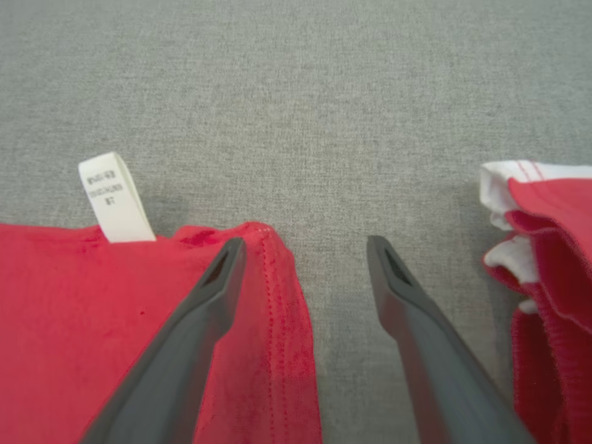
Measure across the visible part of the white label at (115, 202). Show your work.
Actual span ≈ 3.3 cm
Endpoints: (98, 156), (131, 241)
Span in pixels = sqrt((131 - 98)^2 + (241 - 156)^2) = 91 px
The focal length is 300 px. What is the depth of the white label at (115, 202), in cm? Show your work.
Depth = focal length * actual span / span in pixels = 300 * 3.3 / 91 = 10.9 cm
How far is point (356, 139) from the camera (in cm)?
14.7
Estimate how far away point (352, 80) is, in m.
0.160
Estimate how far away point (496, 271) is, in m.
0.114
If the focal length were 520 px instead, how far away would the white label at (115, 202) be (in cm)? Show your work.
Depth = focal length * actual span / span in pixels = 520 * 3.3 / 91 = 18.9 cm
